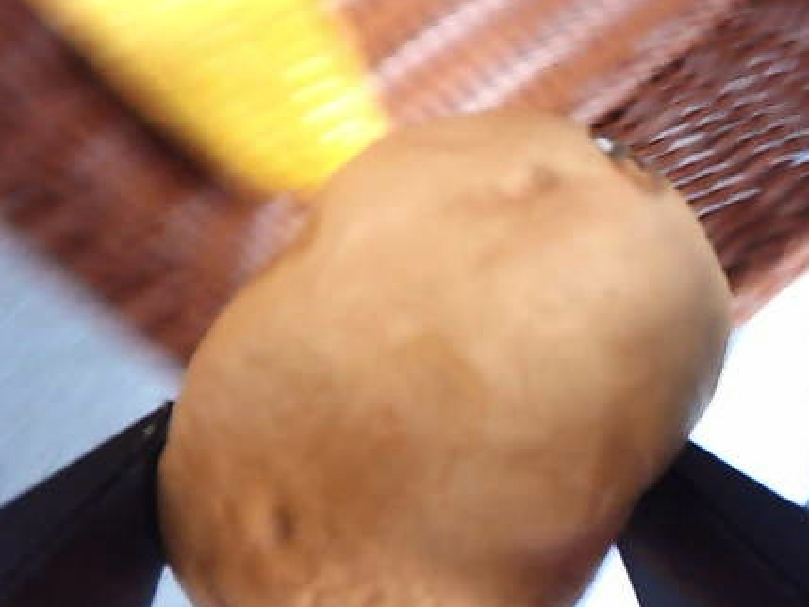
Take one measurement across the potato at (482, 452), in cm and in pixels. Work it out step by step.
True span ~ 4.8 cm
Edge pixels: (243, 289), (612, 540)
Span in pixels = sqrt((612 - 243)**2 + (540 - 289)**2) = 446 px
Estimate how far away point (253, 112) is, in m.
0.231
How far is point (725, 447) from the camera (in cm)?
39.3
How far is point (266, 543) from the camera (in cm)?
8.8
